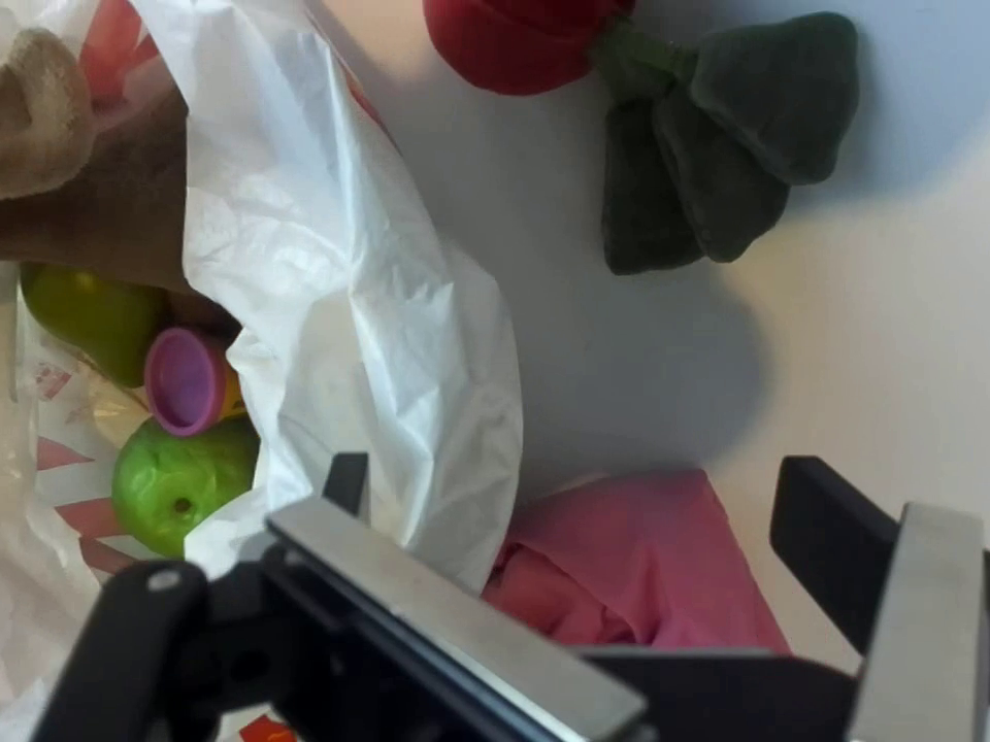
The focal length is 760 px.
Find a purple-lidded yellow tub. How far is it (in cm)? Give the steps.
Location: (184, 382)
Edge pixels: (177, 435), (195, 330)
Size in pixels = sqrt((195 - 177)^2 + (435 - 330)^2) = 107 px
True size ≈ 5.1 cm
Distance = focal length * true size / size in pixels = 760 * 5.1 / 107 = 36.2 cm
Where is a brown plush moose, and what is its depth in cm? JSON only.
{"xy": [59, 232], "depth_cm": 26.9}
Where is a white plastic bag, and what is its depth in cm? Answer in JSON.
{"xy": [347, 269], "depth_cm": 21.5}
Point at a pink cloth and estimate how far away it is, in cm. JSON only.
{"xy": [646, 558], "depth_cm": 35.8}
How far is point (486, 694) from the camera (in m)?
0.08
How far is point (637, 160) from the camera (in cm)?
32.2
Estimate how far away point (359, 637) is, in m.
0.09
